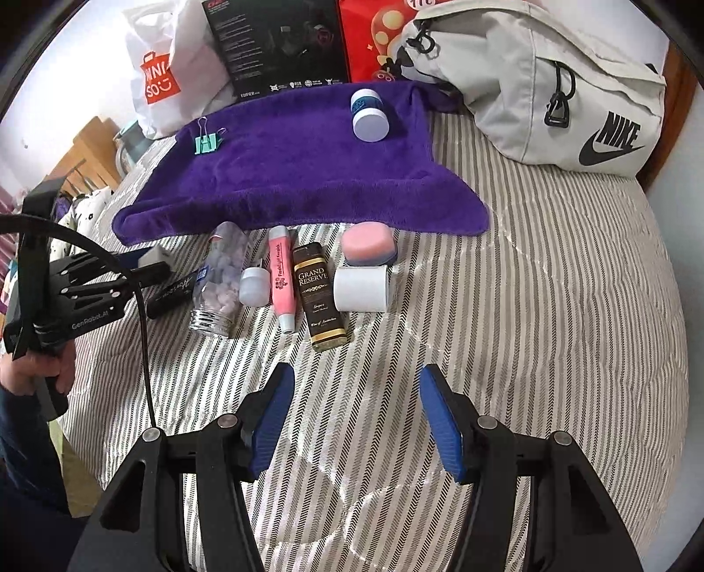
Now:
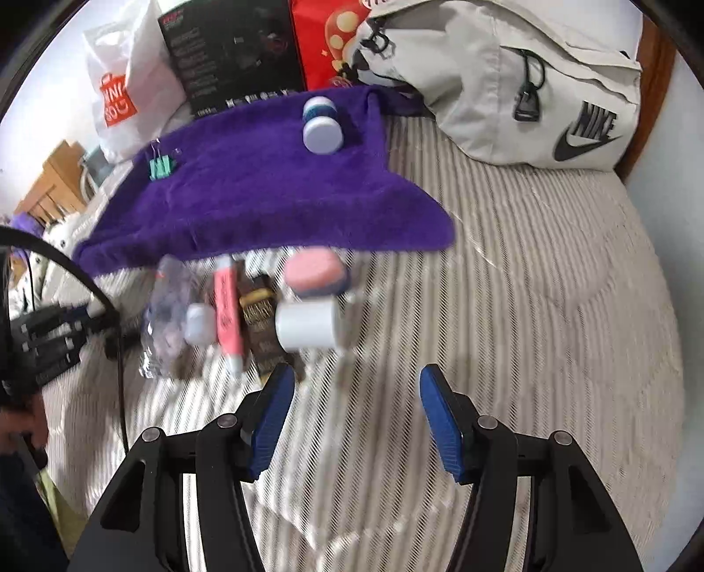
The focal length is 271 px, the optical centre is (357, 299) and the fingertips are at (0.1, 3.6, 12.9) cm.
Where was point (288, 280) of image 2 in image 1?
[344, 248]
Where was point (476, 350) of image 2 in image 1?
[503, 325]
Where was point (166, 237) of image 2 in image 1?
[221, 207]
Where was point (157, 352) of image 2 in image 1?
[209, 309]
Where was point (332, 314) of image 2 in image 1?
[385, 280]
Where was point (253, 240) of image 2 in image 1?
[306, 215]
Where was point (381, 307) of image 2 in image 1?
[423, 280]
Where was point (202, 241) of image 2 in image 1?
[257, 212]
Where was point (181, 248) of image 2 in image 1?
[236, 217]
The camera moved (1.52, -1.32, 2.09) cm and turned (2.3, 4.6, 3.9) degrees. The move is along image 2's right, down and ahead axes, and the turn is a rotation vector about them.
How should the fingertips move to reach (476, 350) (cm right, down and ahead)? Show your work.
Same point in image 1: (503, 325)
Lens distortion: too large to triangulate
Depth ≈ 14.9 cm
Right of the camera ≈ 7.1 cm
Down from the camera ≈ 3.0 cm
Offset = (right, down, depth) - fingertips = (7.1, 3.0, 14.9) - (0.1, 3.6, 12.9) = (7.0, -0.6, 2.0) cm
Would closing now pinch that exact spot? no
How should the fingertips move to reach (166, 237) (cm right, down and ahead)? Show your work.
Same point in image 1: (221, 207)
Lens distortion: too large to triangulate
Depth ≈ 17.2 cm
Right of the camera ≈ -15.2 cm
Down from the camera ≈ -4.9 cm
Offset = (right, down, depth) - fingertips = (-15.2, -4.9, 17.2) - (0.1, 3.6, 12.9) = (-15.3, -8.5, 4.3) cm
Would closing now pinch that exact spot? no
